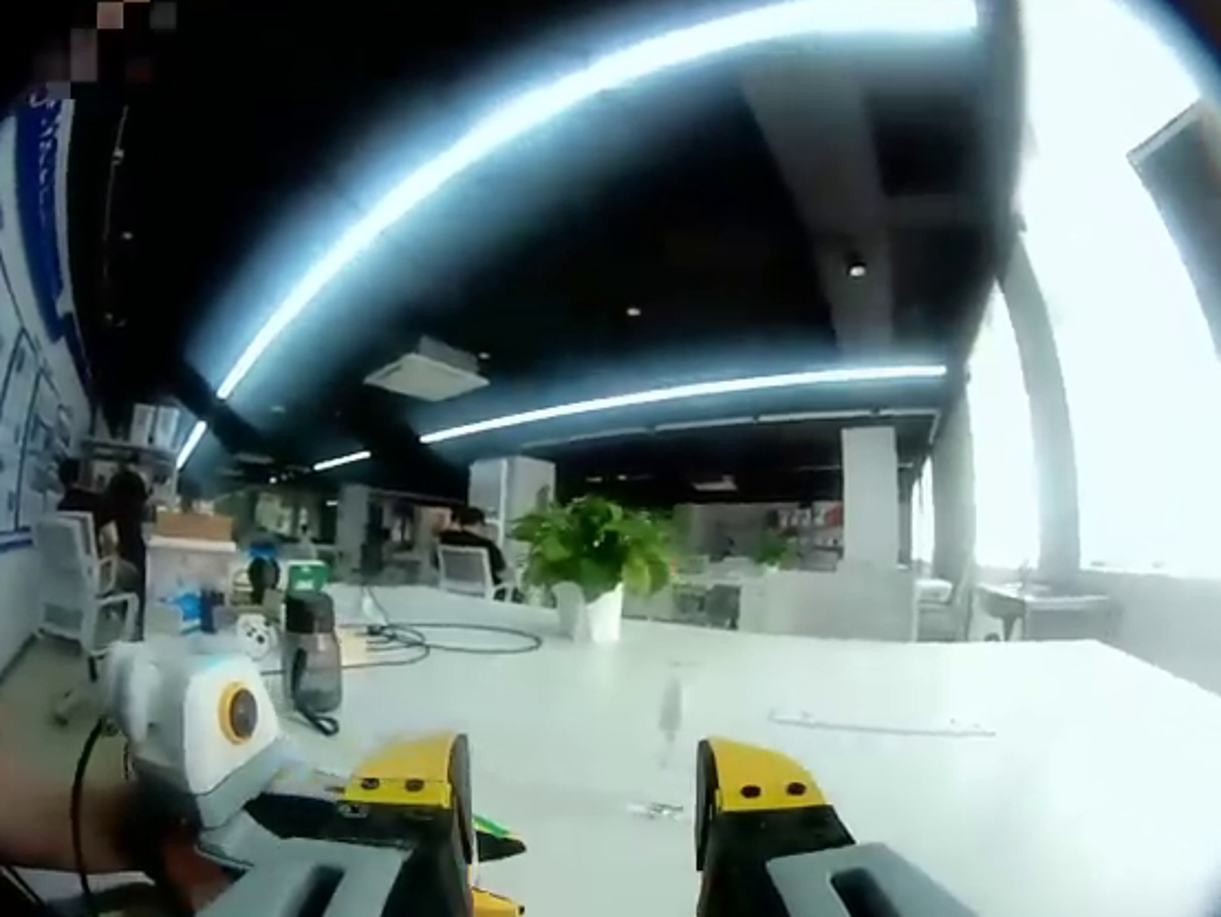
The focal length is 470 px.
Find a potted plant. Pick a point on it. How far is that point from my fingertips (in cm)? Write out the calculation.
Where the fingertips would meet: pixel (637, 711), depth ≈ 12.8 cm
Potted plant: pixel (593, 547), depth ≈ 92.8 cm
Forward = object depth - fingertip depth = 92.8 - 12.8 = 80.0 cm
Right of the fingertips ≈ -2.0 cm
Down from the fingertips ≈ 0.0 cm
Straight-line distance = √(forward² + right² + down²) = √(80.0² + (-2.0)² + 0.0²) = 80.0 cm
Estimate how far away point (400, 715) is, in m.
0.464
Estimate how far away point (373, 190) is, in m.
1.849
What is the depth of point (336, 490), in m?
5.058
